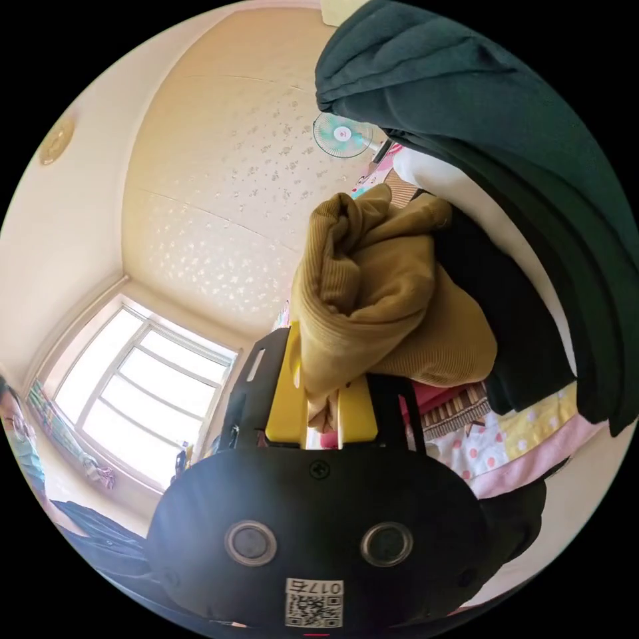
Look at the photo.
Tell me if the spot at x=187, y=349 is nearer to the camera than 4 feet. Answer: no
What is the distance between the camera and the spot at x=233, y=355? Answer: 7.9 feet
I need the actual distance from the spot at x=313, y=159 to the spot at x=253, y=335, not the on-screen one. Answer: 7.5 feet
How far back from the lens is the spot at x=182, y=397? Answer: 6.0 feet
